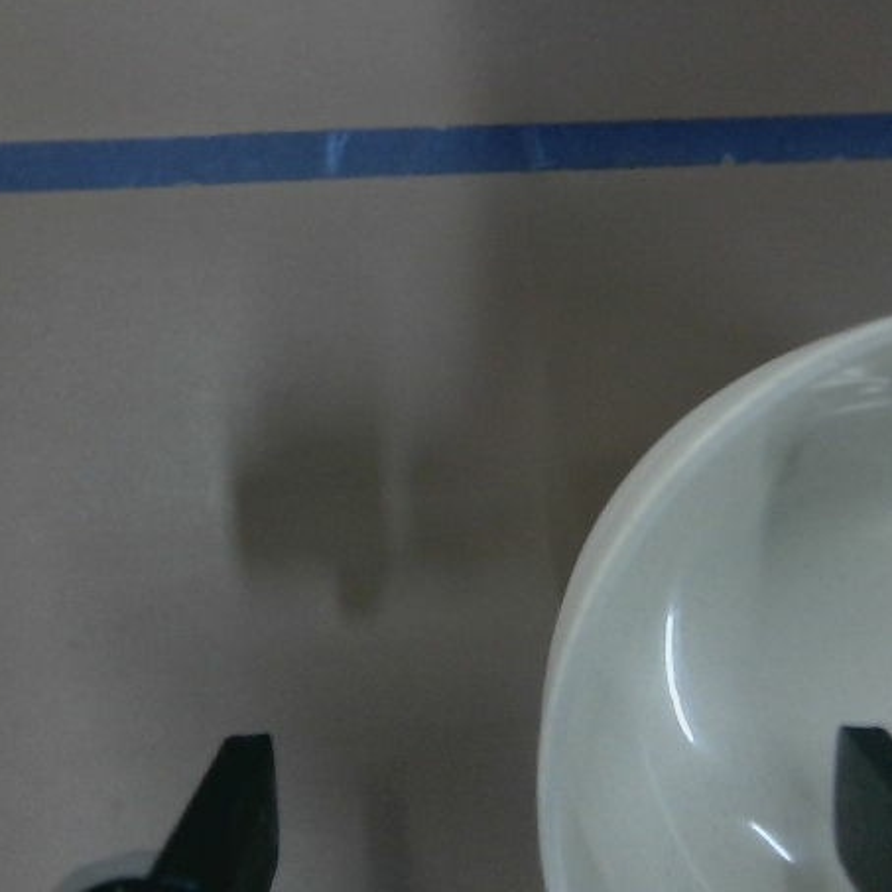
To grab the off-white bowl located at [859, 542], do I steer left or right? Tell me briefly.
It's right for the off-white bowl.

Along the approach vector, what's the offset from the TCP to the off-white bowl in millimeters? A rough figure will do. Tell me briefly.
Still 47 millimetres.

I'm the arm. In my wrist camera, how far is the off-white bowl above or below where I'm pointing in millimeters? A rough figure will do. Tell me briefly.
The off-white bowl is 26 millimetres up.

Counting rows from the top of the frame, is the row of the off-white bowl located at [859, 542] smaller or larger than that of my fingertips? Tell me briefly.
The row number is smaller for the off-white bowl located at [859, 542].

